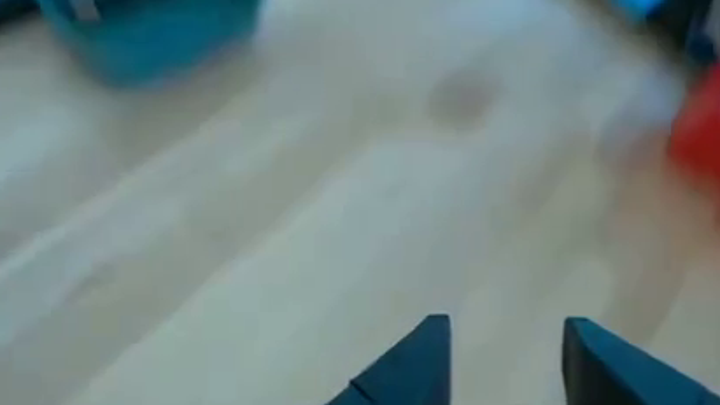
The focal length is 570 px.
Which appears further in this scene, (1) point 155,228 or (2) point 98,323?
(1) point 155,228

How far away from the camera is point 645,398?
0.214 ft

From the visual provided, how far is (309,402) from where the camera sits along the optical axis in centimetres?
36.5

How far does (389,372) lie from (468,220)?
1.299 ft

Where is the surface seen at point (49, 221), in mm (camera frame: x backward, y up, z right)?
(-393, -14, -197)

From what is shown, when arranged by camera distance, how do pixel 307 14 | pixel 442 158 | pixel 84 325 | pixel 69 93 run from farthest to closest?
1. pixel 307 14
2. pixel 442 158
3. pixel 69 93
4. pixel 84 325

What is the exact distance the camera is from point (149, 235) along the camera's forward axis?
40.2cm

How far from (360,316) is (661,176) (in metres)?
0.352

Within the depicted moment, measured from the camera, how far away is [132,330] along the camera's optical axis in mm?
368

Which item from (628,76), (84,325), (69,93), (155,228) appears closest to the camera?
(84,325)

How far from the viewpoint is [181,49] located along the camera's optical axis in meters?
0.441

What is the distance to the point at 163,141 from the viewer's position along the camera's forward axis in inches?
17.38

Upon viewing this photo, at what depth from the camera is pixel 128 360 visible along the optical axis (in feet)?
1.176

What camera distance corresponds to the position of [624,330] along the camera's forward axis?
17.38 inches

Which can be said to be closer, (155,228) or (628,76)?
(155,228)

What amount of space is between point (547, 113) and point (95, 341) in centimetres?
42.8

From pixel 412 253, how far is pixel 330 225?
0.066 metres

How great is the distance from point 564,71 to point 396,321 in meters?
0.346

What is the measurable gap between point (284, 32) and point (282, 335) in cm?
27.5

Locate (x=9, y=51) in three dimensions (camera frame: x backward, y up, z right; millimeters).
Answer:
(-451, 106, -248)

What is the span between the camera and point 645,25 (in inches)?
25.68

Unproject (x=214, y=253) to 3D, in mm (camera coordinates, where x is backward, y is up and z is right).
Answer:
(-405, -36, -98)
